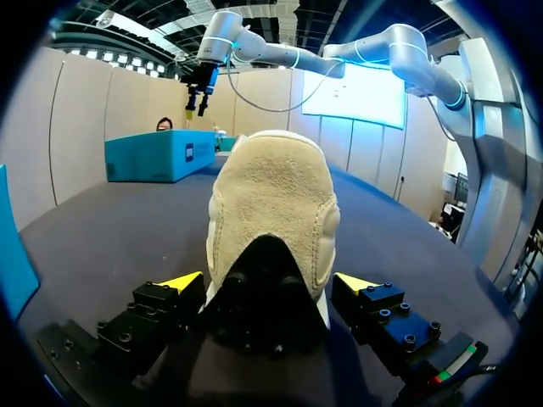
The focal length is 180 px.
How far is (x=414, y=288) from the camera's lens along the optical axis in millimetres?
133

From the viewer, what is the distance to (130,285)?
0.380 ft

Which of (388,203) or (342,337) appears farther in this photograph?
(388,203)

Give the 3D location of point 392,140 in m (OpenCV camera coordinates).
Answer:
(1.608, -0.886, 1.831)

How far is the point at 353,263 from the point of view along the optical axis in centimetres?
18.2

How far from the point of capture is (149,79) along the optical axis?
159.0cm

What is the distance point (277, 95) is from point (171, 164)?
2140 mm

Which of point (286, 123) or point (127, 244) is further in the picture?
point (286, 123)

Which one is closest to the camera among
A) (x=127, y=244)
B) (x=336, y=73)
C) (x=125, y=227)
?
(x=127, y=244)

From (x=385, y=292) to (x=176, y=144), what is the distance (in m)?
0.50

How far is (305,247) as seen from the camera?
0.08 meters

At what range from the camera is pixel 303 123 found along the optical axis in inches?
81.18

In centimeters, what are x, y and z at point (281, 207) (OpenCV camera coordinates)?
(0.5, 0.0, 8.0)

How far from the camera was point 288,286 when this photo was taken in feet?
0.24

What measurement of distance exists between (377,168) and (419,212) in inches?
40.63

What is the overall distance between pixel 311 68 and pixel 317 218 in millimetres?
759

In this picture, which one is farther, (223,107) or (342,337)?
(223,107)

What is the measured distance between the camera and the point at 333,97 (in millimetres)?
1441

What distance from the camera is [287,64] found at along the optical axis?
53.0 cm

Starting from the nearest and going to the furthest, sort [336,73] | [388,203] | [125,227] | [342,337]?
[342,337] < [125,227] < [388,203] < [336,73]

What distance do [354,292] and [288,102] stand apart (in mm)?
2400

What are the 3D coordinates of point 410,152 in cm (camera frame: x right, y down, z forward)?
(189.0, -75.0, 178.2)

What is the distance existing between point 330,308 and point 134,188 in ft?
1.59
